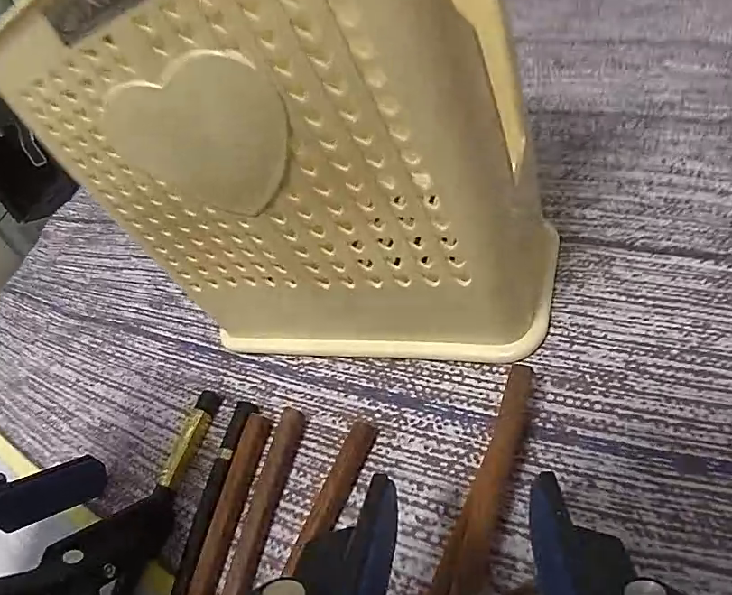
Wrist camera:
real distance the surface at <487, 336> to the surface at <695, 108>: 0.157 metres
camera-to-surface at <438, 137> distance: 0.112 metres
distant one of the surface at <395, 114>, the surface at <487, 336>: The surface at <487, 336>
the surface at <1, 332> range from camera: 0.350 metres
